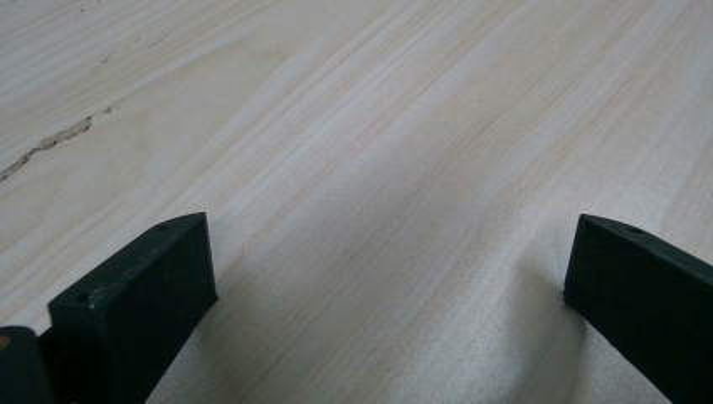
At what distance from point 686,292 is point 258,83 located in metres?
0.130

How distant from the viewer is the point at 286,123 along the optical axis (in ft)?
0.410

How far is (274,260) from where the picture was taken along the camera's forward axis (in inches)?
4.07

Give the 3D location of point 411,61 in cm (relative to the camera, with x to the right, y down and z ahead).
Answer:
(2.1, -5.3, 13.8)

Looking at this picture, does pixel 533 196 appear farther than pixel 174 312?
Yes

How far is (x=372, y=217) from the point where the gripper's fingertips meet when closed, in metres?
0.007

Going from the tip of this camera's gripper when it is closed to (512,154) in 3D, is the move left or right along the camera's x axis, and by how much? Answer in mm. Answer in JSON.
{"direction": "right", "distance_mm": 41}

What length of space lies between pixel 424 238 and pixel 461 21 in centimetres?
9.7

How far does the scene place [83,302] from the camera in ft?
0.178

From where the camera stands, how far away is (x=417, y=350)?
93 mm

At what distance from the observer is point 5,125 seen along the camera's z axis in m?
0.124

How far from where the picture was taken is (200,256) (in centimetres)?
8.1

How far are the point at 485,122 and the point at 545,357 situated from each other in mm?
75

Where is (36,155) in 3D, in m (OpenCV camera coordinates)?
(-0.105, -0.015, 0.119)

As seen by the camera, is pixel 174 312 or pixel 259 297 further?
pixel 259 297

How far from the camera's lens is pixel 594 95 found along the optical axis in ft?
0.430

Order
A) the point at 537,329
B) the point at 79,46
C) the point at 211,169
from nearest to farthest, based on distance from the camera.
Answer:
the point at 537,329, the point at 211,169, the point at 79,46

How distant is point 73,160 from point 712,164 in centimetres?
20.8

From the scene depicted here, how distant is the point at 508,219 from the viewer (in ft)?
0.358

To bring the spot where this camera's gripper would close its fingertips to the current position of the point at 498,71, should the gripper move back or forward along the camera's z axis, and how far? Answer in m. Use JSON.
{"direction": "forward", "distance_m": 0.022}

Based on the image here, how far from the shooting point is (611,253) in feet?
0.237

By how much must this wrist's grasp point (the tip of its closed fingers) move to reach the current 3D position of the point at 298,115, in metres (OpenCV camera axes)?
(-0.030, -0.038, 0.013)

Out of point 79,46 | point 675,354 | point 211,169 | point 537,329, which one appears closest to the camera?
point 675,354

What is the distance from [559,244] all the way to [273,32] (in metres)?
0.128

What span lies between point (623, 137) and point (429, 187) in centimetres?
7.0

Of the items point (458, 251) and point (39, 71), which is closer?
point (458, 251)

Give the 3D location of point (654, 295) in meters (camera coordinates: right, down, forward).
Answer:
(0.052, 0.016, 0.063)
